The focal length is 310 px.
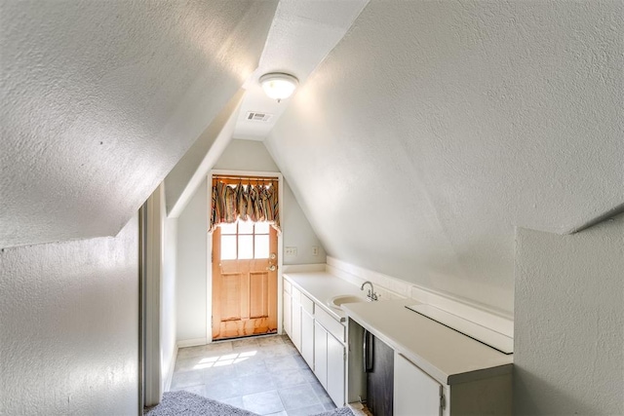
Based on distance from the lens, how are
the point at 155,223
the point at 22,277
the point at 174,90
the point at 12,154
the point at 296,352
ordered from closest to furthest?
the point at 12,154, the point at 22,277, the point at 174,90, the point at 155,223, the point at 296,352

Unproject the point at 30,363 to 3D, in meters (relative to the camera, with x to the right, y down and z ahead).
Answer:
(-0.56, 0.31, 0.62)

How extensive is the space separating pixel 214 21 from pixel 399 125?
102 centimetres

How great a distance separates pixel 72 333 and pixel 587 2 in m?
1.53

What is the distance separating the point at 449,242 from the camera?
1771mm

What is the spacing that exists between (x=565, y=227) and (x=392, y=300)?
145 cm

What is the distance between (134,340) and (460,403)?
161 centimetres

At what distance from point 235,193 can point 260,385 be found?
2.07 meters

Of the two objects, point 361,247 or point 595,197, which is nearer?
point 595,197

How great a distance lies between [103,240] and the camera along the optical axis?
111 centimetres

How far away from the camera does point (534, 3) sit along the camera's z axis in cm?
82

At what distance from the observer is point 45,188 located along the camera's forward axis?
1.82ft

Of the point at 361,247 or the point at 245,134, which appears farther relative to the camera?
the point at 245,134

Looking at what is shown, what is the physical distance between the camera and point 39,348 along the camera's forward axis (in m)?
0.65

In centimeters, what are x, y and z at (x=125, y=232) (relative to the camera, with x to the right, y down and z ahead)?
(-87, 11, 145)

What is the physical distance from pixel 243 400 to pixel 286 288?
56.4 inches

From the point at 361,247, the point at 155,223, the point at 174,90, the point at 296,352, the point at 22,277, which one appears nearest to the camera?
the point at 22,277

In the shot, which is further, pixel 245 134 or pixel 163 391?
pixel 245 134

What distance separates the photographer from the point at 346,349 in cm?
222

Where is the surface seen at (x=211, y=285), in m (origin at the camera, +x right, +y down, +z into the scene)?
(-1.22, 0.94, 3.75)

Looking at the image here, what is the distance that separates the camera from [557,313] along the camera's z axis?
45.6 inches

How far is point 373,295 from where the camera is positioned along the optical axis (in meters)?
2.71

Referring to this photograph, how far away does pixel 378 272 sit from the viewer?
288 cm
